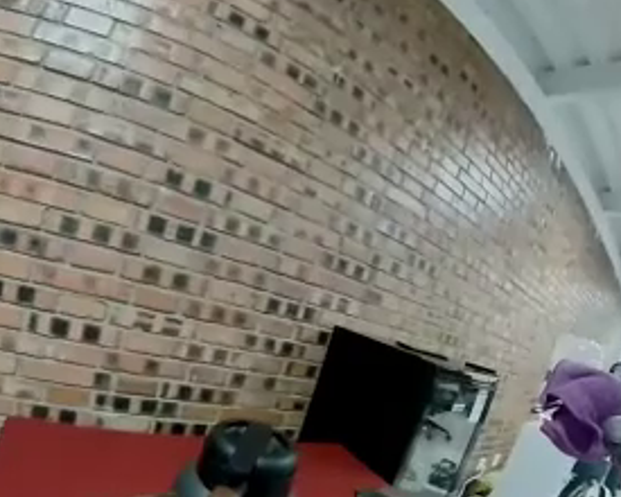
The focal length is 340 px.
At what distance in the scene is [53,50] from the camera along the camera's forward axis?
63.9cm

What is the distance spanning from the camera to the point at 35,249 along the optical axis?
0.638 meters

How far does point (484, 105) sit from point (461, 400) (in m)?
1.372

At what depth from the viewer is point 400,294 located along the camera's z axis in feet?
4.263

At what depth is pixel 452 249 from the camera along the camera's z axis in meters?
1.467

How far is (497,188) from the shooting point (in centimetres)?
166.6

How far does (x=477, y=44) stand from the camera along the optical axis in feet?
5.021

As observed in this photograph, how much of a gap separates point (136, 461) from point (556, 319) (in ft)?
9.753

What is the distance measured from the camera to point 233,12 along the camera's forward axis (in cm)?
88.0

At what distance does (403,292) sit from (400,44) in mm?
939

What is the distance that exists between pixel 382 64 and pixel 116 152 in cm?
93.6

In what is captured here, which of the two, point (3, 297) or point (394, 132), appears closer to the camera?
point (3, 297)

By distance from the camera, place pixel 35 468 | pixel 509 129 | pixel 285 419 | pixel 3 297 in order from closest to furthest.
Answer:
1. pixel 35 468
2. pixel 3 297
3. pixel 285 419
4. pixel 509 129

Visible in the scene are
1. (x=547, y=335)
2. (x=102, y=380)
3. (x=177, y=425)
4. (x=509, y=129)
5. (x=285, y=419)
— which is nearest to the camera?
(x=102, y=380)

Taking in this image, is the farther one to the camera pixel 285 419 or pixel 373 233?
pixel 373 233

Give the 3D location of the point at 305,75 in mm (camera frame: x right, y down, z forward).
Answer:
(-5, -524, 1014)

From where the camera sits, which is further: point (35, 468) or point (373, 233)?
point (373, 233)

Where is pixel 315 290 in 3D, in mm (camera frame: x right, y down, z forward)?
(15, 130, 1070)

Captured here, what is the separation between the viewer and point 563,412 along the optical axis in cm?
29.8

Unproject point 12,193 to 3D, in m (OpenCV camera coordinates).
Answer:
(-0.656, -0.156, 0.607)

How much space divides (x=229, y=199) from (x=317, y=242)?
0.309m

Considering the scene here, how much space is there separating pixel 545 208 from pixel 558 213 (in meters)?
0.274

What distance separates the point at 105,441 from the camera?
485 mm
